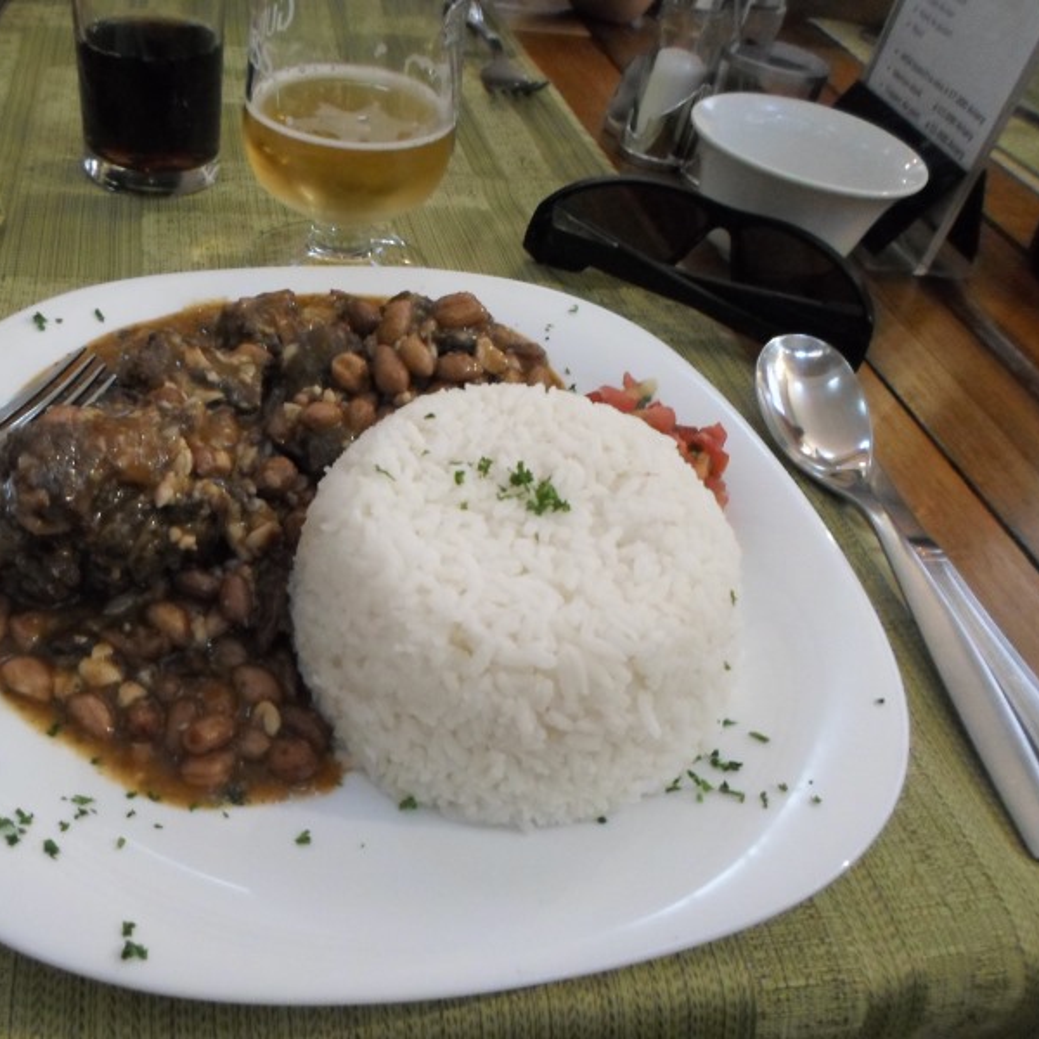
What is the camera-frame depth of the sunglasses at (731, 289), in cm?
42.5
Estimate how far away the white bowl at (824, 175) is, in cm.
46.8
